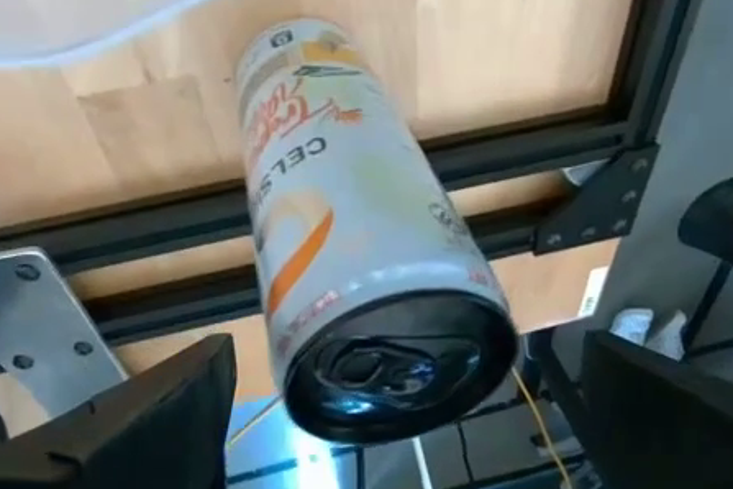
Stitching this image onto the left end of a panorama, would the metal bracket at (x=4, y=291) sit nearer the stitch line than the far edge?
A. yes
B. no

B

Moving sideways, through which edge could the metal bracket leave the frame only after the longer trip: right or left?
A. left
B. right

B

